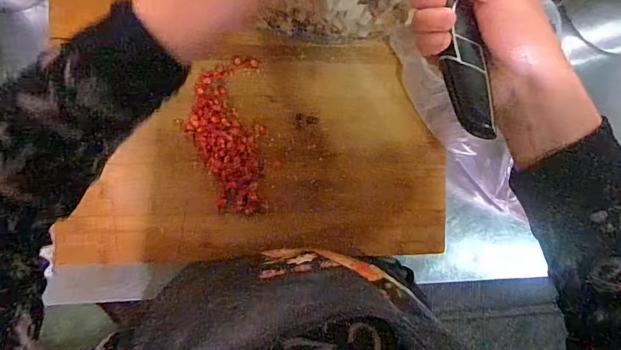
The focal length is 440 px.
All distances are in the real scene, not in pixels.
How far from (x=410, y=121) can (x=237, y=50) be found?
0.213m

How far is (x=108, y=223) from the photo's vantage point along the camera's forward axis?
0.495 metres

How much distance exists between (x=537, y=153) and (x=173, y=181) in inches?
14.52

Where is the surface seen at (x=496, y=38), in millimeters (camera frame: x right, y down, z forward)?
(115, -84, 266)

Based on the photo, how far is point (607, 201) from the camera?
26.9cm

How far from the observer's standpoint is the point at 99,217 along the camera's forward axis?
0.492m

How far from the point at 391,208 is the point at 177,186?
0.245 m

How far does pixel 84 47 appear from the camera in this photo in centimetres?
23.5

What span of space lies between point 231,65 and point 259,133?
3.25 inches

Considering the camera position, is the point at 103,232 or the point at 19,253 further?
the point at 103,232

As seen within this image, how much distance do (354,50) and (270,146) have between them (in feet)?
0.481

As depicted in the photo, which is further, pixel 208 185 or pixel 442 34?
pixel 208 185

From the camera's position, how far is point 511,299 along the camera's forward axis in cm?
50.6

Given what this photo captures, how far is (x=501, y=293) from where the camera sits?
51.3cm

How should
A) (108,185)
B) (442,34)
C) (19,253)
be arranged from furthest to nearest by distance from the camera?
(108,185), (442,34), (19,253)

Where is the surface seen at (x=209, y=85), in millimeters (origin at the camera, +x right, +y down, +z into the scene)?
(-112, -100, 493)

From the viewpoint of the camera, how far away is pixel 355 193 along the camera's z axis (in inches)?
20.46

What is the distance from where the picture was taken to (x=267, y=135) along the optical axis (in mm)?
507

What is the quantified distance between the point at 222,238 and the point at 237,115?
139 millimetres

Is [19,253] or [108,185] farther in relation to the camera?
[108,185]

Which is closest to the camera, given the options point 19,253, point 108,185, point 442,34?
point 19,253

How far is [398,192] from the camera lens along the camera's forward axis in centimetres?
51.8

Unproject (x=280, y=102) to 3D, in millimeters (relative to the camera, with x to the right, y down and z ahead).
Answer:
(-34, -84, 509)
